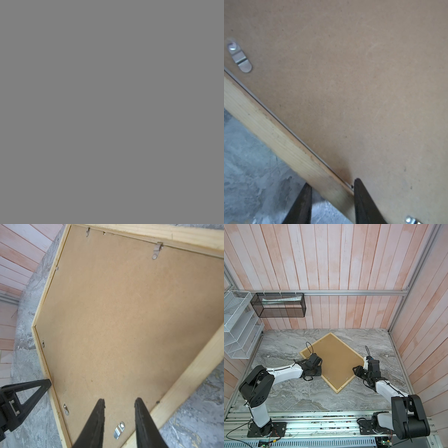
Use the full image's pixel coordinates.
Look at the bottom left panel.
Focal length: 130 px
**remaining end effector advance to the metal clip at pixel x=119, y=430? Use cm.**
3 cm.

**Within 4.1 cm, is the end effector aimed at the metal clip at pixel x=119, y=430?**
No.

